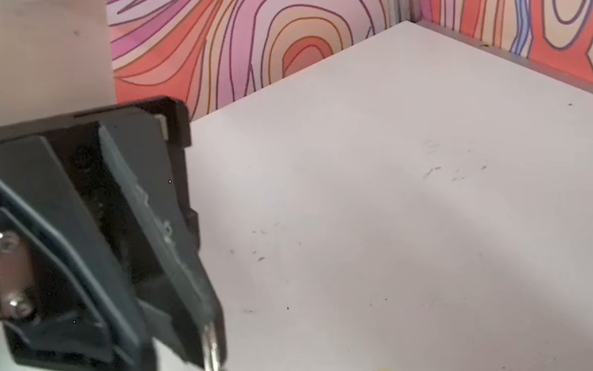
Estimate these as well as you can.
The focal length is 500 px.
Input: Compute the depth of the surface at (51,120) in camera coordinates. (in meters)
Output: 0.153 m.
Input: The surface at (290,268) farther than the surface at (515,352) by (meters)?
Output: 0.090 m.
Input: what is distance of the surface at (63,198) to the camera
(in meters)
Output: 0.122 m.
Input: what's the real distance the surface at (479,257) to the surface at (515,352)
(in meters)
Output: 0.087 m.
Input: Does the surface at (479,257) appear deeper in the image than the surface at (556,97)?
Output: Nope.
Input: How far from the camera would you say the surface at (109,165) is (meters)?
Output: 0.148 m.
Input: Not the pixel distance, the real one: how far is the surface at (290,268) from the surface at (556,97) (meters)?
Output: 0.368 m.
